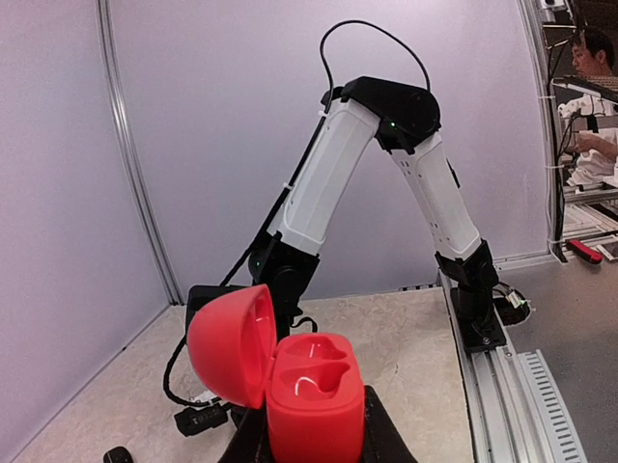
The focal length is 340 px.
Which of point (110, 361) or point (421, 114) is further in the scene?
point (110, 361)

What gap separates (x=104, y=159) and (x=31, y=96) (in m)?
0.27

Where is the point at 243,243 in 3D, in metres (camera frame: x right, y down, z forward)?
(-0.167, 0.028, 0.852)

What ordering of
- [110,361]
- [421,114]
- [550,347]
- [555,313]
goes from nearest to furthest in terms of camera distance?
[421,114] < [550,347] < [555,313] < [110,361]

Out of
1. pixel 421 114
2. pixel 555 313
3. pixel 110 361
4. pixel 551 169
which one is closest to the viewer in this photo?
pixel 421 114

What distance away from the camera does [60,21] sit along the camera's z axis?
22.46 inches

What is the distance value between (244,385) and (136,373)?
672 millimetres

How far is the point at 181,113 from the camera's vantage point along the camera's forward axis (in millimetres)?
774

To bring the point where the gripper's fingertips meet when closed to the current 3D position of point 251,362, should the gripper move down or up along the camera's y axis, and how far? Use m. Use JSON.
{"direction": "up", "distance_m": 0.021}

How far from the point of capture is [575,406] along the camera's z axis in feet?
0.97

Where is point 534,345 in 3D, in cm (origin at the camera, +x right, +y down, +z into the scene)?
(34.5, 17.5, 42.7)

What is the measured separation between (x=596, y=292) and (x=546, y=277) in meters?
0.12

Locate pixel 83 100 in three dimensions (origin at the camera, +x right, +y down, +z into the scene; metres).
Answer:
(-0.567, -0.329, 0.680)

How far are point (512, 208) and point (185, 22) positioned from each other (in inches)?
35.01

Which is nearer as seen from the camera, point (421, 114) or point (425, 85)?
point (421, 114)

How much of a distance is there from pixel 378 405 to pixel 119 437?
549 mm

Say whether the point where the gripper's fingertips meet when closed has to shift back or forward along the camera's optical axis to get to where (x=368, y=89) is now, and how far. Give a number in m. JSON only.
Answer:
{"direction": "forward", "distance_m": 0.255}

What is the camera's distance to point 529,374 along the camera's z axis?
0.38 metres

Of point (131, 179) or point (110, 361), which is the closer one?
point (110, 361)

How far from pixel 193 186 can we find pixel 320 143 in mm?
553

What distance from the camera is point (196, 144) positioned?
0.79 meters

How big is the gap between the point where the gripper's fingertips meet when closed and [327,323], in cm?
57.7

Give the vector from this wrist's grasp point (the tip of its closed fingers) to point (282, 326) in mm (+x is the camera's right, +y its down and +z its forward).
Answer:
(-34, 62, 303)

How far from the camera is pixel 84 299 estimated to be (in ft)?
2.12

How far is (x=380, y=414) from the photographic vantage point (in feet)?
0.25

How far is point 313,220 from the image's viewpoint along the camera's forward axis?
383mm

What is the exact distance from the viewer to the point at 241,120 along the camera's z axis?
29.48 inches
